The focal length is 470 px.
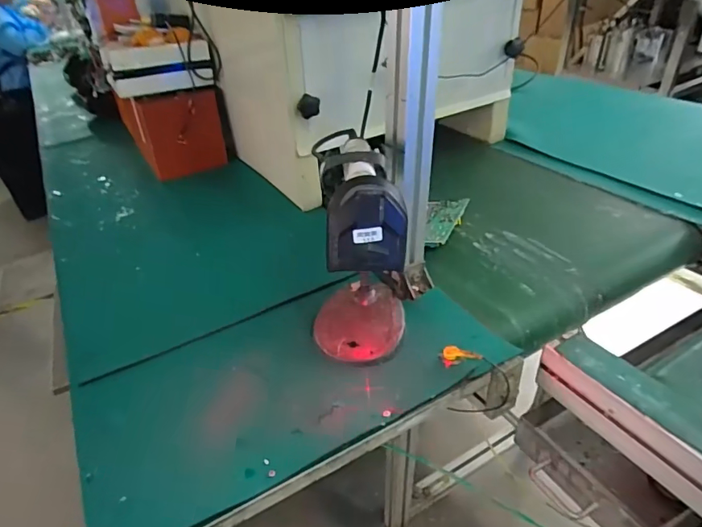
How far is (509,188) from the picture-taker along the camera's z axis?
3.018 ft

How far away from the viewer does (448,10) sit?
0.82m

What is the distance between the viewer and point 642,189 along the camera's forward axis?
80.7 centimetres

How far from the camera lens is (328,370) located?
517 millimetres

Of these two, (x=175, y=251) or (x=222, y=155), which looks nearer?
(x=175, y=251)

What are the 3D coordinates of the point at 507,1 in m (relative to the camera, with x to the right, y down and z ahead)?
(0.268, -0.453, 0.844)

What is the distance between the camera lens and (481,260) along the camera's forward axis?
2.245 feet

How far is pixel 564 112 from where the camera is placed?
1117 mm

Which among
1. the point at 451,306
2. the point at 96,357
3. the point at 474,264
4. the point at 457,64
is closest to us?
the point at 96,357

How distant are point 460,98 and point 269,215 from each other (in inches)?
17.40

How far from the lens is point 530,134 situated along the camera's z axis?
1.02 m

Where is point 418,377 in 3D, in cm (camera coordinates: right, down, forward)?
(7.0, 12.0, 50.5)

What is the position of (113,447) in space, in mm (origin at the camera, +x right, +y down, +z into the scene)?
(-228, 177, 435)

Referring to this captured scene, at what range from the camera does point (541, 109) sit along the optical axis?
1142 mm

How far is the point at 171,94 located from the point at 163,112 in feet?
0.14

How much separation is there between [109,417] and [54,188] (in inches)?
26.81

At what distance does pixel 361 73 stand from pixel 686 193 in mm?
531

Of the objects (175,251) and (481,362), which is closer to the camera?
(481,362)

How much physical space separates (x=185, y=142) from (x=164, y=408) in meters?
0.64

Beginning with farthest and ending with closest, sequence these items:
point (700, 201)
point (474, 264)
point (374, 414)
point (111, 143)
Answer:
point (111, 143)
point (700, 201)
point (474, 264)
point (374, 414)

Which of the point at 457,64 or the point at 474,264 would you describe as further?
the point at 457,64

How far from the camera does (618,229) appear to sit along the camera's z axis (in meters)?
0.77

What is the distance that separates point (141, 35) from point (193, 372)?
73.5 cm
